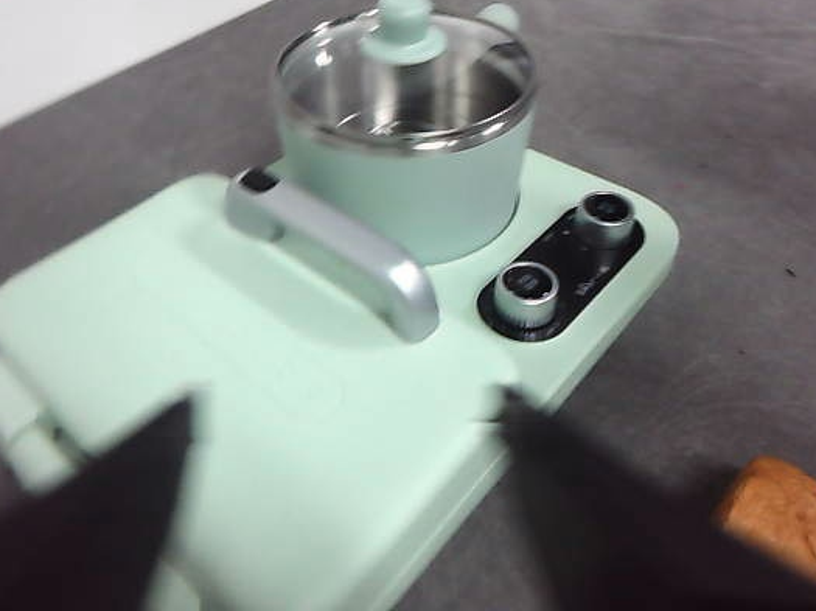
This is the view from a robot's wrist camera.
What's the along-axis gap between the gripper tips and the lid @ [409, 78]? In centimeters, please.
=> 32.0 cm.
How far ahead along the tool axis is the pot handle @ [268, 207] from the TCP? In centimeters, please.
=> 25.1 cm.
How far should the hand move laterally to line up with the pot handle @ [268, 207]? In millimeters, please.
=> Left by 43 mm.
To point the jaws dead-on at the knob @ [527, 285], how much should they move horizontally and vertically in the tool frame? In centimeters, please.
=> Right by 9.7 cm and down by 8.7 cm.
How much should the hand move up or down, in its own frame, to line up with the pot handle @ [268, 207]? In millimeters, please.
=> Down by 44 mm.
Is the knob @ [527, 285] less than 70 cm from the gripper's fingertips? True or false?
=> True.
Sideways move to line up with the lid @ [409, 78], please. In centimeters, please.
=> Right by 3.6 cm.
